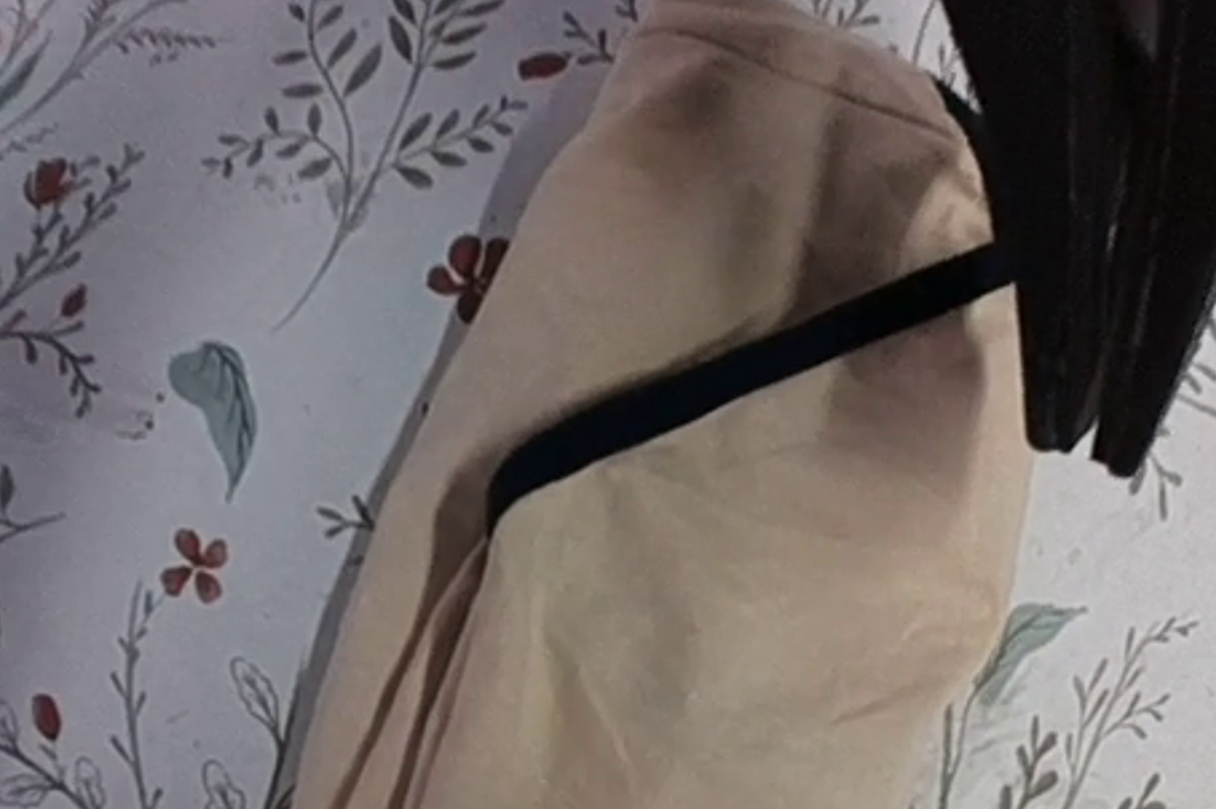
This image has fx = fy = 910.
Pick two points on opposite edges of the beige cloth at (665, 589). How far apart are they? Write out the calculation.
Real size ≈ 9.2 cm
Opposite edges: (400, 474), (940, 709)
Apparent size = √((940 - 400)² + (709 - 474)²) = 589 px
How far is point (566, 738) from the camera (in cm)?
12.5
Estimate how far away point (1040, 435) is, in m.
0.10
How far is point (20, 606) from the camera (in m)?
0.14
